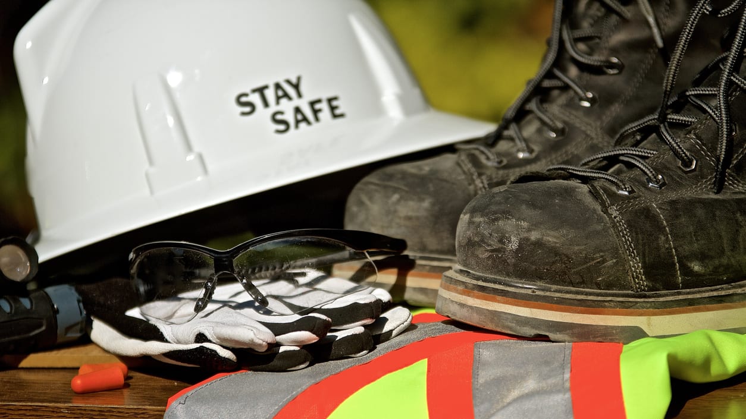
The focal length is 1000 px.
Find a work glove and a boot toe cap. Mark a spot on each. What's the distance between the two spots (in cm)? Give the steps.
Work glove: pixel (245, 324), depth ~ 50.8 cm
Boot toe cap: pixel (542, 237), depth ~ 49.7 cm
Offset across the image ~ 15.5 cm
Depth offset = 50.8 - 49.7 = 1.1 cm
Total distance = sqrt(offset across the image**2 + depth offset**2) = sqrt(15.5**2 + 1.1**2) = 15.5 cm
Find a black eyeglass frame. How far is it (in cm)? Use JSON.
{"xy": [229, 255], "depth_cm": 53.7}
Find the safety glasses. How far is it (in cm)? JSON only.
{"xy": [257, 271], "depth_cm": 56.6}
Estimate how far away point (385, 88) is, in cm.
74.4
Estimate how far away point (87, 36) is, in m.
0.69
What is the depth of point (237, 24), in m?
0.69
